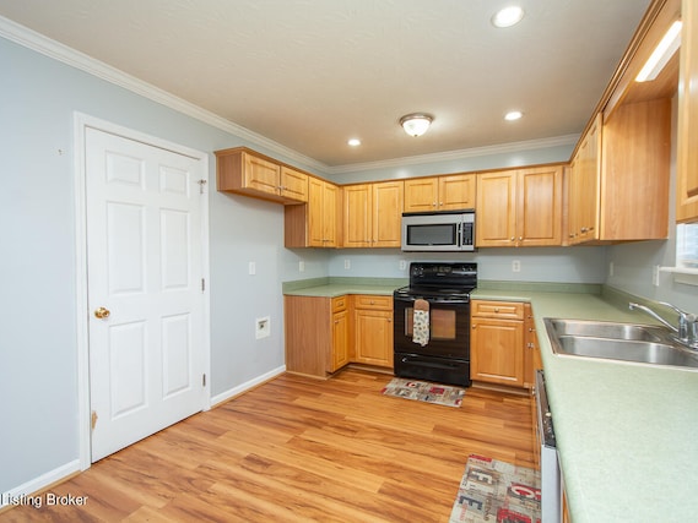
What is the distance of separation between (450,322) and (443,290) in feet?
1.37

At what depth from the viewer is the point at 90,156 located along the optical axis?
2075mm

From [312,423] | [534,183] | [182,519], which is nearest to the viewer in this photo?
[182,519]

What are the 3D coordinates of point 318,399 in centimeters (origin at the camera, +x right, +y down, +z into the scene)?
(-28, 123, 308)

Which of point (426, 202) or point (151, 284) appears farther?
point (426, 202)

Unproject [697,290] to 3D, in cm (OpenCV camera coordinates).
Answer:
(161, 14, 162)

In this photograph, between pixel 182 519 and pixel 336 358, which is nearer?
pixel 182 519

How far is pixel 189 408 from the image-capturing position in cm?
274

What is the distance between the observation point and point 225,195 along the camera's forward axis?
3009 mm

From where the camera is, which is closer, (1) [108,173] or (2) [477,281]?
(1) [108,173]

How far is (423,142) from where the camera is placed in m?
3.62

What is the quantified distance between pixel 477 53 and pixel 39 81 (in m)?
2.44

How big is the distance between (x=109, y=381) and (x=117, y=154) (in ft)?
4.79

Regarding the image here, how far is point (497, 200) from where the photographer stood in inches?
138

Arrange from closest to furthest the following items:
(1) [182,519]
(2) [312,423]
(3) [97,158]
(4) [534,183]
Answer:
(1) [182,519] < (3) [97,158] < (2) [312,423] < (4) [534,183]

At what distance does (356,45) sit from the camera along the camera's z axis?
1.94 meters

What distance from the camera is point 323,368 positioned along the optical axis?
3577mm

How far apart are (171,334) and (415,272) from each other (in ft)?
8.65

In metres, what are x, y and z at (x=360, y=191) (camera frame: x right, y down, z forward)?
(0.13, -0.83, 4.13)

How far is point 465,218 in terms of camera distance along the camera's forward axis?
3.57 metres

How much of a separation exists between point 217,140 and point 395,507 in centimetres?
292

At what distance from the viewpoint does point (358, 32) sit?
183 cm

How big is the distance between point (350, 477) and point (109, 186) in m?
2.31
